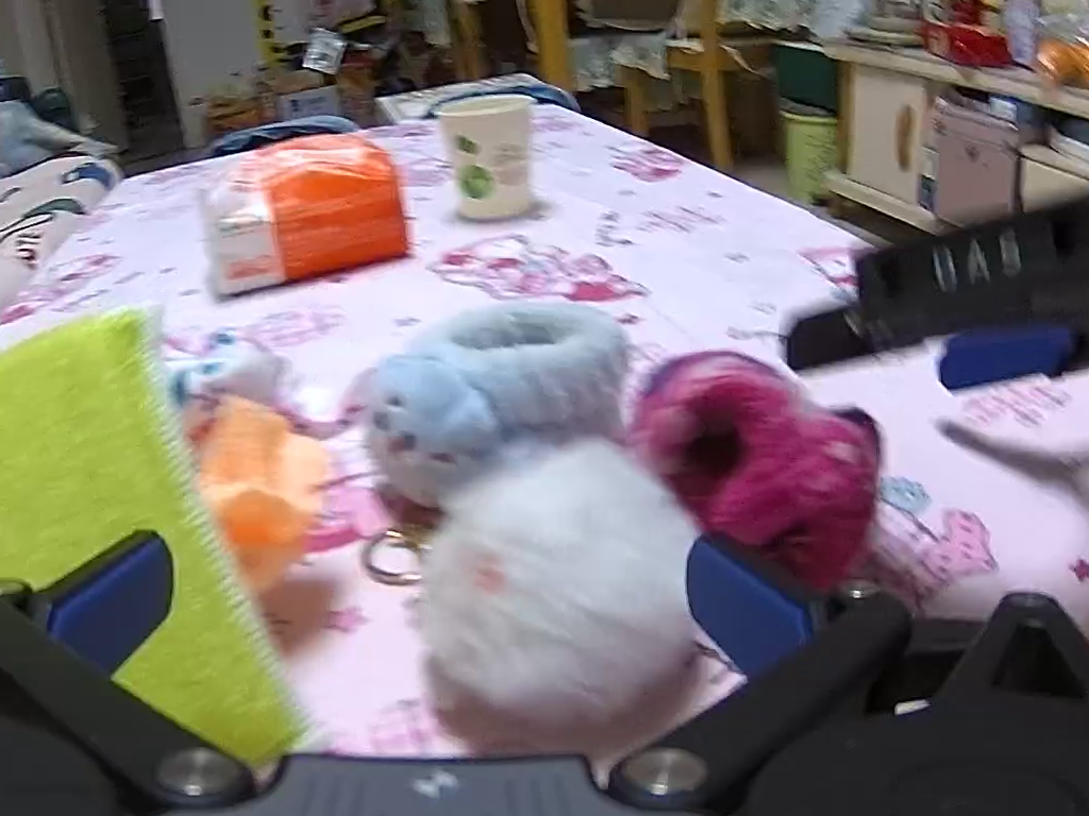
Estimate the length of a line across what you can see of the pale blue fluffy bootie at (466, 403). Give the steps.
Physical span ≈ 8.5 cm
Edges: (366, 445), (628, 338)
Span in pixels = √((628 - 366)² + (445 - 338)²) = 283 px
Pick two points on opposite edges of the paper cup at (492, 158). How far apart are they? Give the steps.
Physical span ≈ 5.1 cm
Edges: (451, 166), (531, 152)
Span in pixels = √((531 - 451)² + (166 - 152)²) = 81 px
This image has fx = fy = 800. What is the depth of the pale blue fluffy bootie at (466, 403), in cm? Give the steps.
Depth = focal length · physical span / span in pixels = 800 · 8.5 / 283 = 24.0 cm
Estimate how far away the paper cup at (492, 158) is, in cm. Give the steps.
Depth = focal length · physical span / span in pixels = 800 · 5.1 / 81 = 50.4 cm
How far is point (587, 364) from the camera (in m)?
0.228
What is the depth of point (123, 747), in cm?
6.3
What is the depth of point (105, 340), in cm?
17.1
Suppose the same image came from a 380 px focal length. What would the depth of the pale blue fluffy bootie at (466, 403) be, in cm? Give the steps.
Depth = focal length · physical span / span in pixels = 380 · 8.5 / 283 = 11.4 cm
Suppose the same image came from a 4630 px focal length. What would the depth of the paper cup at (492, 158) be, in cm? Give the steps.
Depth = focal length · physical span / span in pixels = 4630 · 5.1 / 81 = 291.5 cm
